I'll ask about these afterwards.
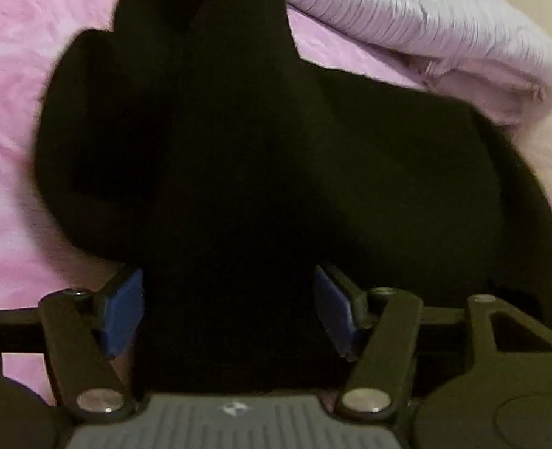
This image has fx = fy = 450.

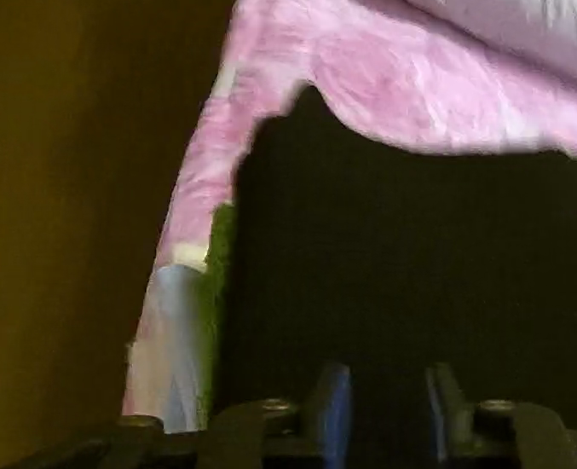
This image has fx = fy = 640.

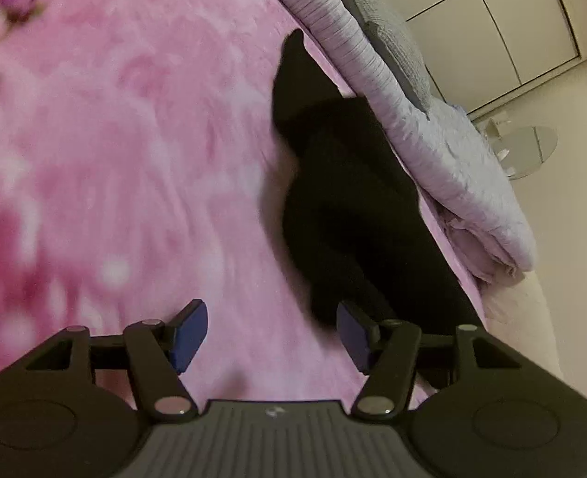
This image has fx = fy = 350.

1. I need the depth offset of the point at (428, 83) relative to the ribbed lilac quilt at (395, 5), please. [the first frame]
roughly 0.186 m
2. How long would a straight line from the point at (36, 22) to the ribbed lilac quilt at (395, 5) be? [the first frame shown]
roughly 0.698 m
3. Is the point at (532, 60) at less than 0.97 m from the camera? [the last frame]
no
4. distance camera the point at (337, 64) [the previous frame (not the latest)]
roughly 0.600 m
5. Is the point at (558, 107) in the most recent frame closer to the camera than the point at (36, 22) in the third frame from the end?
no
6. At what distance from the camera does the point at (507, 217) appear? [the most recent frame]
roughly 1.033 m
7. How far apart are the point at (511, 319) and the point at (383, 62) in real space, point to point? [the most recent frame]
roughly 1.071 m
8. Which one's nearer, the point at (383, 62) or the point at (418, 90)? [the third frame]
the point at (383, 62)
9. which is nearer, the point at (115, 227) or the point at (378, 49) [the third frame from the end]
the point at (115, 227)
